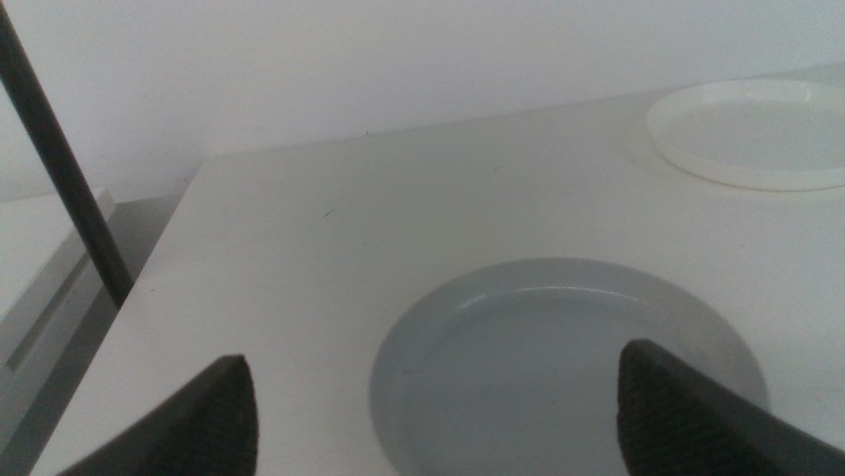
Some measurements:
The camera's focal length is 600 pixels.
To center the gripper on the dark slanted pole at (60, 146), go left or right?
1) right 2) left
2) left
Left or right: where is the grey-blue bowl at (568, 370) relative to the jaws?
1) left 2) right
2) right
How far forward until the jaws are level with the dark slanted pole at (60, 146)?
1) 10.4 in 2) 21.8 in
1) 10.4 in
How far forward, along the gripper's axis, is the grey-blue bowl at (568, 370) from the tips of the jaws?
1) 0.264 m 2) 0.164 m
2) 0.164 m
